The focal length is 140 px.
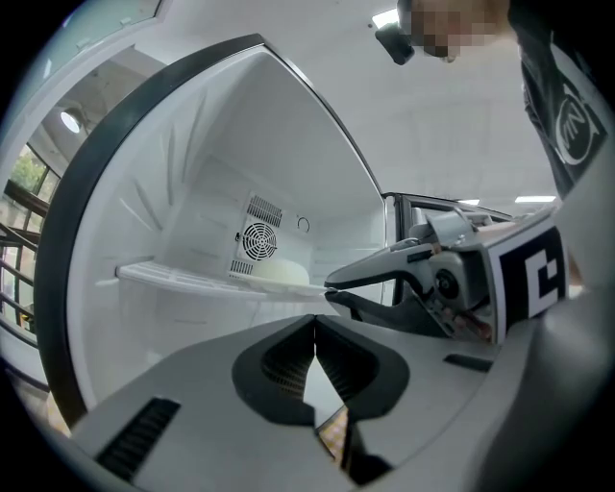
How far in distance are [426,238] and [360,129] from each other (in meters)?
0.194

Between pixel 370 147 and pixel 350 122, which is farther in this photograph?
pixel 370 147

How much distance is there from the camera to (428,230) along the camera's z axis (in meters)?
0.119

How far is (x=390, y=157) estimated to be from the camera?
22.7 centimetres

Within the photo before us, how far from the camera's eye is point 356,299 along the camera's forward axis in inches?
5.26

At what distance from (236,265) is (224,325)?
12.0cm

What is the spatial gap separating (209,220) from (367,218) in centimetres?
34.3

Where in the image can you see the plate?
[272, 275]

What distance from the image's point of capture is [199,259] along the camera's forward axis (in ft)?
0.696

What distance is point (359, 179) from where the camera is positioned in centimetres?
26.8

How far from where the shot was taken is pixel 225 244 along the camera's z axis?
0.248 metres

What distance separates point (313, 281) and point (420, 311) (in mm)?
316

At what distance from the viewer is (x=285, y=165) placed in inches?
10.03

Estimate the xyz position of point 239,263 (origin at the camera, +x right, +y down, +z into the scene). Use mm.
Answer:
(-136, 36, 267)

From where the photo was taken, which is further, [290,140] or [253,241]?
[253,241]

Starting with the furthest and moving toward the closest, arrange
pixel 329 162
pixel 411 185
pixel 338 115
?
pixel 411 185 > pixel 329 162 > pixel 338 115

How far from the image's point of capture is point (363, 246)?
0.332 meters

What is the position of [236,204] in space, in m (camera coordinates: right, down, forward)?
(-0.146, -0.083, 0.269)
